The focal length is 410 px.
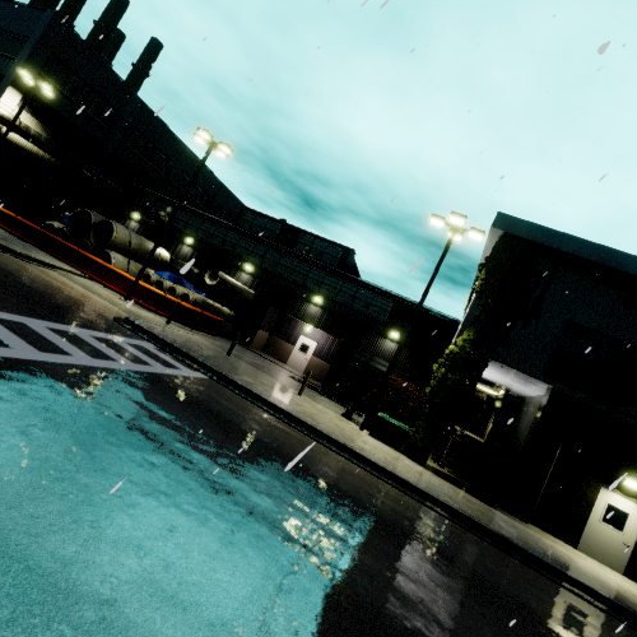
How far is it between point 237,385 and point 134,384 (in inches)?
194

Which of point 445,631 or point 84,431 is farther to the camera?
point 84,431

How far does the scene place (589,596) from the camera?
34.4ft

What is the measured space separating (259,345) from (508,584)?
24.0 meters

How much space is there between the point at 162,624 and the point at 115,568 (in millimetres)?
722

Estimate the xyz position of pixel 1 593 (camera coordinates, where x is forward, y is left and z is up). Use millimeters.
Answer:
(3228, 2375, -2059)

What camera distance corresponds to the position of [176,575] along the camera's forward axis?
4297 mm

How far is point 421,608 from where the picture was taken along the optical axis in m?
6.02

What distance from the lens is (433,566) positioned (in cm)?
775

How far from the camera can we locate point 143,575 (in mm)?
4081

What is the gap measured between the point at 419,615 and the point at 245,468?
3.72 meters

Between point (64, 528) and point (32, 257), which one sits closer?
point (64, 528)

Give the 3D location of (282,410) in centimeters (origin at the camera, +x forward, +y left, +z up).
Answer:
(1363, 117, -303)

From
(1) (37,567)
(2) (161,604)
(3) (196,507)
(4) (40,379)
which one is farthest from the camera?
(4) (40,379)

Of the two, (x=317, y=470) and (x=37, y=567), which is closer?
(x=37, y=567)

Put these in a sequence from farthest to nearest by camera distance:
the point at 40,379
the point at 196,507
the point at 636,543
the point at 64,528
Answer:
the point at 636,543 > the point at 40,379 > the point at 196,507 > the point at 64,528

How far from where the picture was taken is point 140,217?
34.7 meters

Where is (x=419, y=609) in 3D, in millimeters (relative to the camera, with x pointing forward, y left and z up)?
(5973, -1454, -4132)

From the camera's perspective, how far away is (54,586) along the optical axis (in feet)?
11.5

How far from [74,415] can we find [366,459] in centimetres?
848

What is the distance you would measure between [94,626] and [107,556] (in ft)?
2.71

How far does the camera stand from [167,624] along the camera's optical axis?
144 inches

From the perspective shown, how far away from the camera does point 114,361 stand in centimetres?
1060
